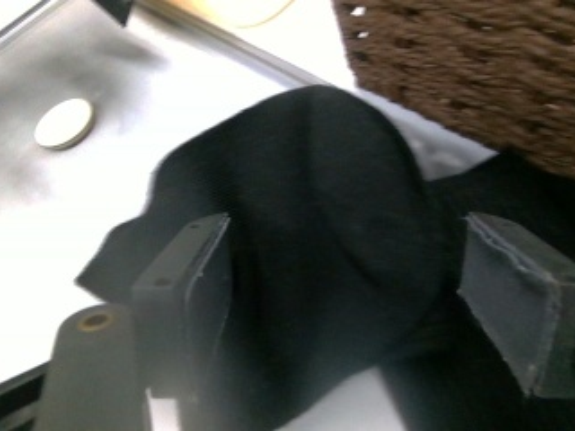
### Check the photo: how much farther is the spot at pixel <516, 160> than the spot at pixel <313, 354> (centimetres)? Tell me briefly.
About 2.9 centimeters further away.

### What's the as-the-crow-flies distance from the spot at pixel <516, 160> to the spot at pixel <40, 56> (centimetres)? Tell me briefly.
About 31.6 centimeters.

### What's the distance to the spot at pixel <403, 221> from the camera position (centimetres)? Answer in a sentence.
Its depth is about 11.3 centimeters.

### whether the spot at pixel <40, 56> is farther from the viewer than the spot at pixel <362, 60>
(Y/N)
Y.

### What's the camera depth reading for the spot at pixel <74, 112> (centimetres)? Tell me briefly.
23.7 centimeters.

